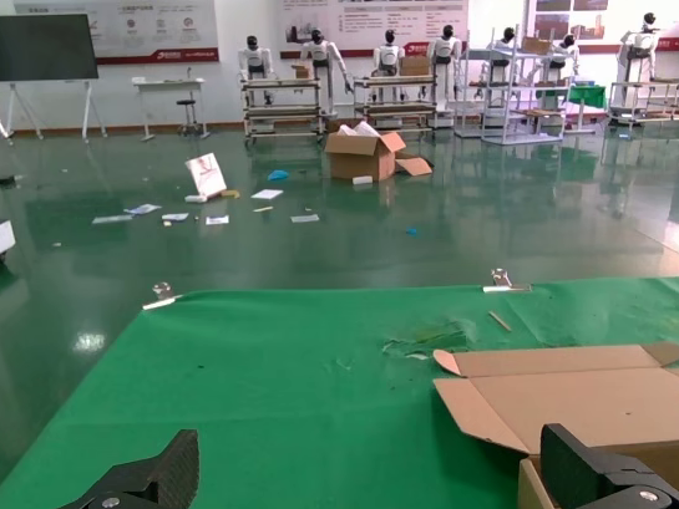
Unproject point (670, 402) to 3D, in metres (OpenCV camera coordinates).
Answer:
(0.326, 0.146, 0.472)

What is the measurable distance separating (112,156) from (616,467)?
5.80m

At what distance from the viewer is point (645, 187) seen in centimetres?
382.8

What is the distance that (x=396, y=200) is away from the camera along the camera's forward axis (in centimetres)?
368.3

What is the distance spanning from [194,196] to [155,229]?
763 mm

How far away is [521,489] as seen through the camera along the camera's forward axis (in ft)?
1.24

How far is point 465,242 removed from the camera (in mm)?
2914

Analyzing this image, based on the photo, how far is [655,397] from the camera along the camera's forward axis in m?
0.48

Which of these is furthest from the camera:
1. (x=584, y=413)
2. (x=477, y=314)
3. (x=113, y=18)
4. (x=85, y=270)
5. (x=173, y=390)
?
(x=113, y=18)

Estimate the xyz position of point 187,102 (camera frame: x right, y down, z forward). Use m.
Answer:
(-1.852, -1.855, 5.928)

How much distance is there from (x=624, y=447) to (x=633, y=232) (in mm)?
3073

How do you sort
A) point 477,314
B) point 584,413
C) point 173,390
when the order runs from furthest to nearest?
point 477,314 → point 173,390 → point 584,413

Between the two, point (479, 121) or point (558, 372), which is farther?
point (479, 121)

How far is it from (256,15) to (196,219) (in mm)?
3264

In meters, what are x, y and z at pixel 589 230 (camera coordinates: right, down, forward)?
(1.578, -0.150, 3.021)

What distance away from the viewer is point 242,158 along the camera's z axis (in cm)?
507.2

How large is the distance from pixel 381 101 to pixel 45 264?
4.16 m

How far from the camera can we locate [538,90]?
532.1 centimetres

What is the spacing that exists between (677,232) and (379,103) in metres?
3.63

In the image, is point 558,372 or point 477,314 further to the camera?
point 477,314

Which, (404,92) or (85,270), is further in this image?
(404,92)

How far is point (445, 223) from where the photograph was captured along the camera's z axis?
321.0 centimetres

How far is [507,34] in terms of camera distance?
5.44 metres
